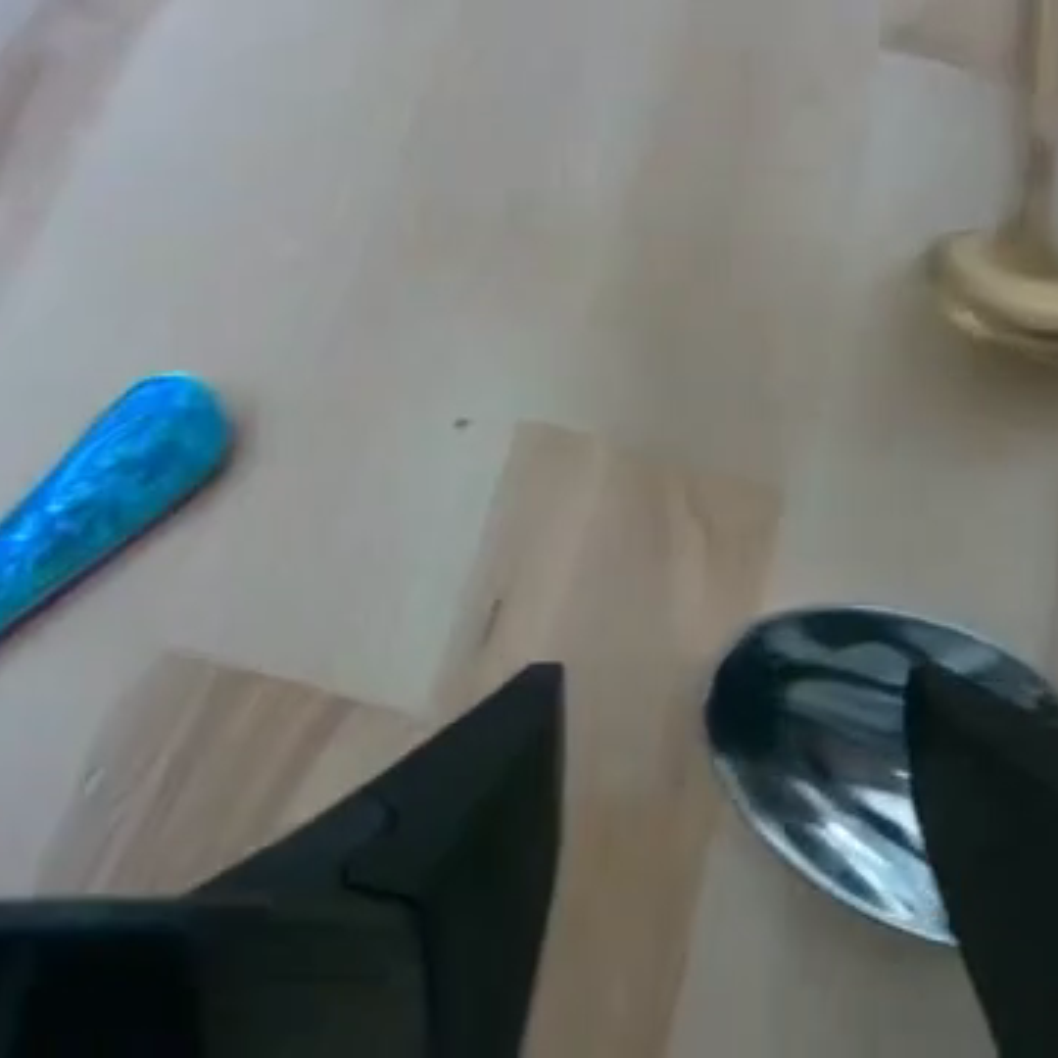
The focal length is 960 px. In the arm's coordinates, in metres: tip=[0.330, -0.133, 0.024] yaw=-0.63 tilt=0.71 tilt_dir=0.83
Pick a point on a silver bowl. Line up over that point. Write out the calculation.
Silver bowl: pixel (847, 756)
Going straight down, the gripper lands at: (722, 722)
Error right in the picture ≈ 0.016 m
Error up in the picture ≈ -0.005 m
Picture right, in the arm's axes = (cos(yaw), sin(yaw)) = (cos(-0.63), sin(-0.63)) = (0.808, -0.589)
Picture up, in the arm's axes = (-sin(yaw), cos(yaw)) = (0.589, 0.808)
Move = error right × picture right + error up × picture up = 0.016 × (0.808, -0.589) + (-0.005) × (0.589, 0.808) = (0.010, -0.013) m
Target = tip + move = (0.330, -0.133) + (0.010, -0.013) = (0.340, -0.146) m
Distance to move = √(0.010² + (-0.013)²) = 0.016 m
Lined up to begin with (within 0.02 m)? 0.016 < 0.02, so yes
